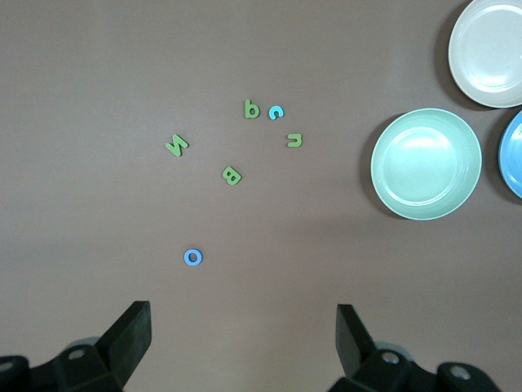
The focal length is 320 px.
Tell the distance of the fingers tips to the small green letter at pixel (232, 177). Measure in mm.

It's 435 mm.

